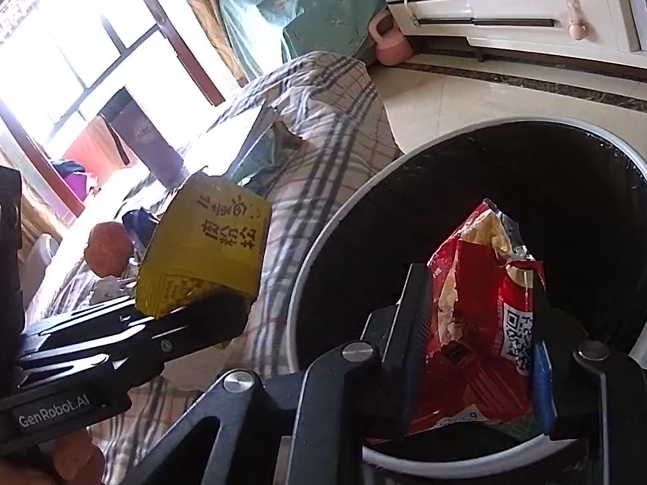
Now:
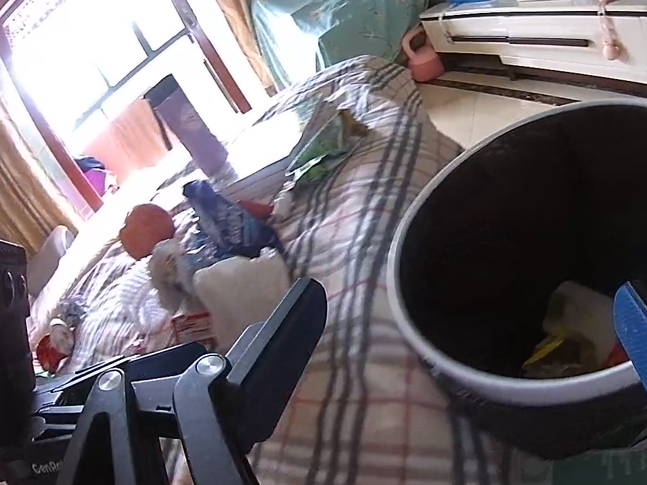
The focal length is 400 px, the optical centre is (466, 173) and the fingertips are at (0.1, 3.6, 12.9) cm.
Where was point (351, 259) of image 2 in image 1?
[267, 293]
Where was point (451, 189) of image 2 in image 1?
[362, 217]
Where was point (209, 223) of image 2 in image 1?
[145, 254]
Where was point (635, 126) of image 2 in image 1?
[558, 146]
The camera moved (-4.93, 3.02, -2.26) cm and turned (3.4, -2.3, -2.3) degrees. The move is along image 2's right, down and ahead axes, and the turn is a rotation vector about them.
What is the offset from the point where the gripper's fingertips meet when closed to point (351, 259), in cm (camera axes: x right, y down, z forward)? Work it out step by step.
Same point in image 1: (267, 293)
Lens distortion: too large to triangulate
Depth ≈ 25.9 cm
Right of the camera ≈ -7.8 cm
Down from the camera ≈ 5.9 cm
Offset = (right, down, depth) − fingertips = (-7.8, 5.9, 25.9) − (0.1, 3.6, 12.9) = (-7.9, 2.3, 13.0) cm
If I closed now, would that point be between the fingertips? no
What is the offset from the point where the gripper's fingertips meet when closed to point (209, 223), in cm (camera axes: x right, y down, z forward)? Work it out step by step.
Same point in image 1: (145, 254)
Lens distortion: too large to triangulate
Depth ≈ 28.3 cm
Right of the camera ≈ -21.5 cm
Down from the camera ≈ 4.2 cm
Offset = (right, down, depth) − fingertips = (-21.5, 4.2, 28.3) − (0.1, 3.6, 12.9) = (-21.6, 0.6, 15.4) cm
If I closed now, would that point be between the fingertips? no
